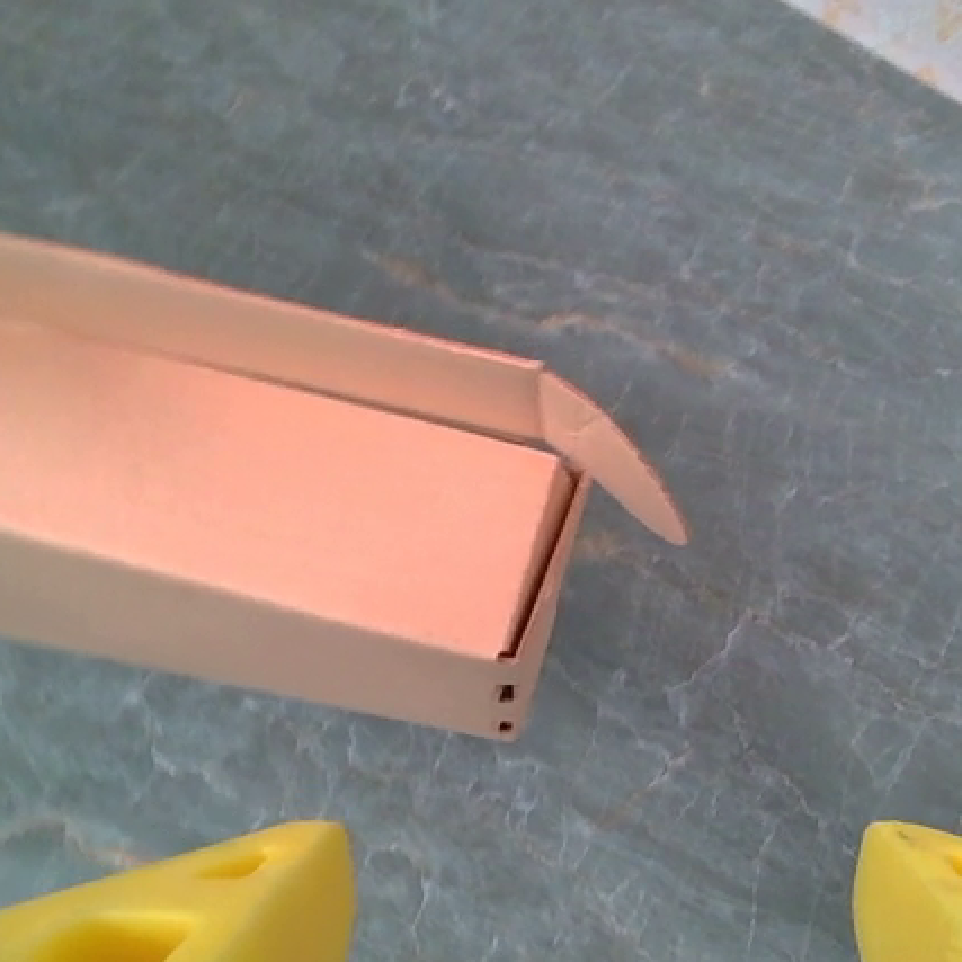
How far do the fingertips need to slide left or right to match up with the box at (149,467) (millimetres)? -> Approximately 77 millimetres left.
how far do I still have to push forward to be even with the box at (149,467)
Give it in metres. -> That'd be 0.070 metres.
